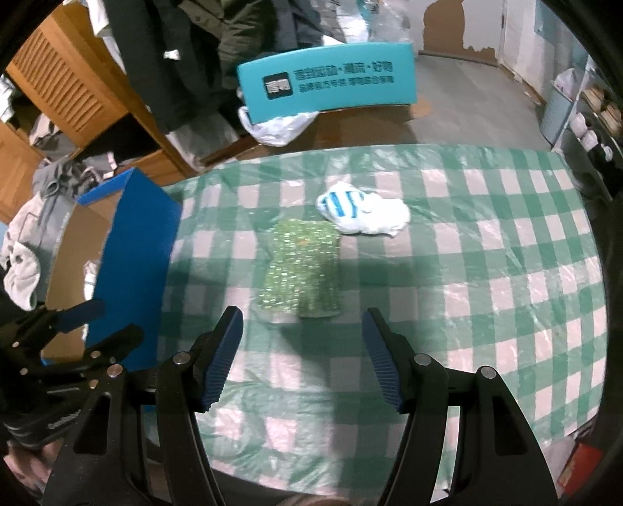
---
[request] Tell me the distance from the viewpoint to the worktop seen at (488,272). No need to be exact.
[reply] Somewhere near 0.21 meters.
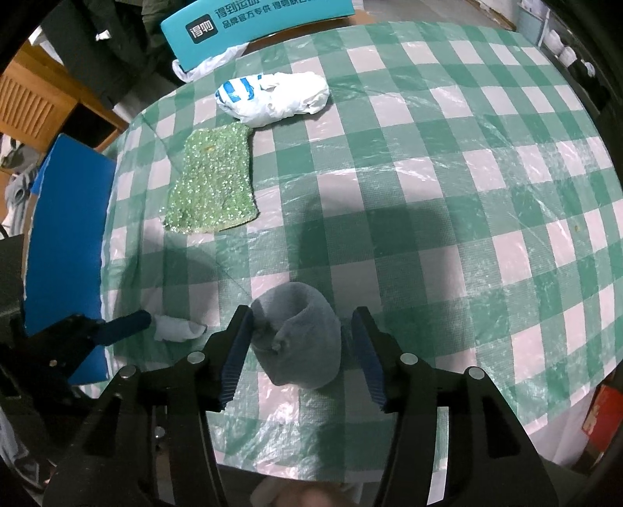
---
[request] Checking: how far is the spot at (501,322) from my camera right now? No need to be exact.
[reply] It's roughly 0.12 meters from the lens.
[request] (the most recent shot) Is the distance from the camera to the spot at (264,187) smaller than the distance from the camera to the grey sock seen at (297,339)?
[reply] Nope.
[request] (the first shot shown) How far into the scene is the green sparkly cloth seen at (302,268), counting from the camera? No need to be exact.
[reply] Roughly 0.25 meters from the viewpoint.
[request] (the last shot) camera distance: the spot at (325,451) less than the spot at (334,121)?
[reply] Yep.
